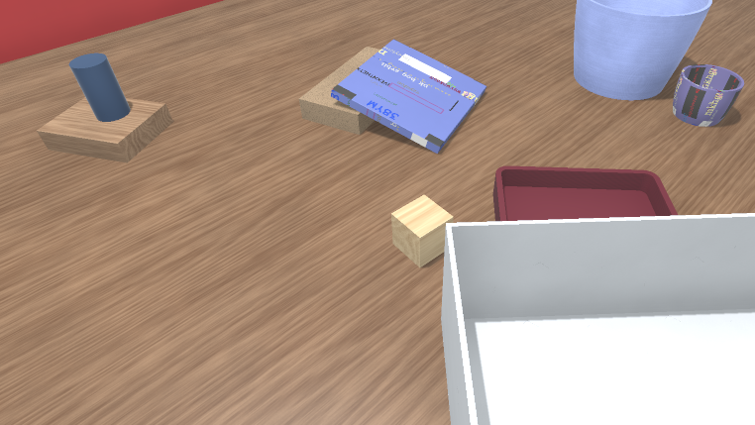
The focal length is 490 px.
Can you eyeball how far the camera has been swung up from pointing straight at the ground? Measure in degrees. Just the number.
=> 47
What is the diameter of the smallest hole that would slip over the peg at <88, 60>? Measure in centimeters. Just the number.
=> 2.9
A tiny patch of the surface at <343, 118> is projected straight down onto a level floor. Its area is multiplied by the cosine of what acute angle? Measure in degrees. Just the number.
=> 90
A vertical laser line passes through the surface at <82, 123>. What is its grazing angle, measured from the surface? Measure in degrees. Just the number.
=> 90
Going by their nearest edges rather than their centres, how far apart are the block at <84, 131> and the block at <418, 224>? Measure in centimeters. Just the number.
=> 25.9
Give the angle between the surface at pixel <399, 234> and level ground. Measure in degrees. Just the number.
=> 90
